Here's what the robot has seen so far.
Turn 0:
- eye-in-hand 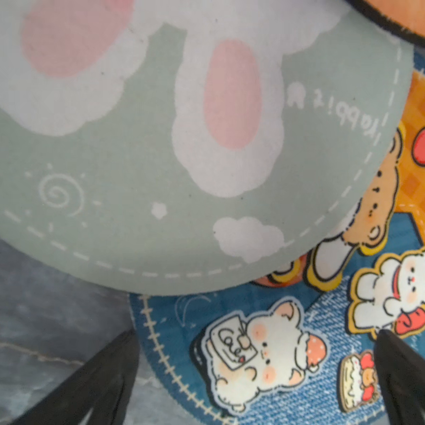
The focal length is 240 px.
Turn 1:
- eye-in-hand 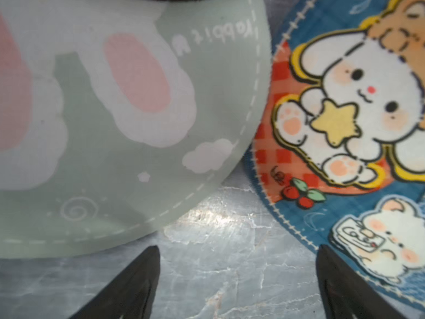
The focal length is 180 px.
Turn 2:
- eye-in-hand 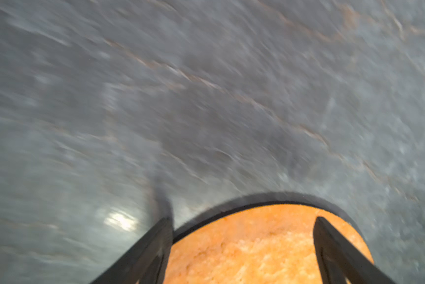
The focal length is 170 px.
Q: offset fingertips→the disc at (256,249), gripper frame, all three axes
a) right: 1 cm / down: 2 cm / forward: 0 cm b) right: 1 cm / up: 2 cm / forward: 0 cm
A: a)
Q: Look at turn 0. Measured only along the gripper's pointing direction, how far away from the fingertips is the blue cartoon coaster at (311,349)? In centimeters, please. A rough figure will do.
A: 1 cm.
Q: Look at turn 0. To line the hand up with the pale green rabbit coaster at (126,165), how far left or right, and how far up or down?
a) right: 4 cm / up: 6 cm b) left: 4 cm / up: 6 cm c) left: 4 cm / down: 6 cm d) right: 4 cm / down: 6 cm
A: b)
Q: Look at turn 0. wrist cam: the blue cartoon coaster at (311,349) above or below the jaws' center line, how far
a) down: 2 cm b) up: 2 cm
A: a)
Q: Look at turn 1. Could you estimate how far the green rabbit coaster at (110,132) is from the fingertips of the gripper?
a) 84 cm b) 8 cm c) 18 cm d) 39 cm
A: b)
